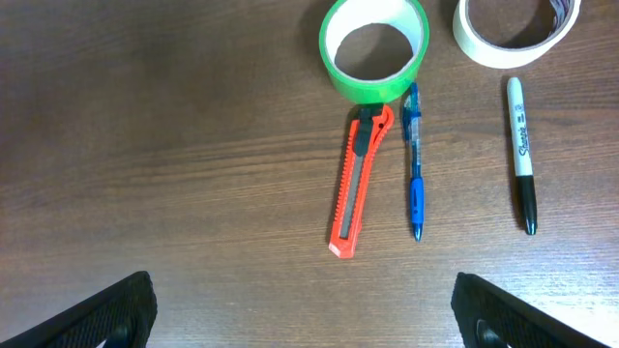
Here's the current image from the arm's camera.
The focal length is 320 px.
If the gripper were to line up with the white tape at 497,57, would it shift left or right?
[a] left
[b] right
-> b
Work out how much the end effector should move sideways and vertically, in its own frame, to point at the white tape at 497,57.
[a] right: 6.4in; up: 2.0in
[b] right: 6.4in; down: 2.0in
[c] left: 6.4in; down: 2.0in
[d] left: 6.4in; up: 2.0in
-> a
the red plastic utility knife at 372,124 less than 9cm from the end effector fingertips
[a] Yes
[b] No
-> b
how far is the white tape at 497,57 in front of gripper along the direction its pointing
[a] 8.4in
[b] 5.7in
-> a
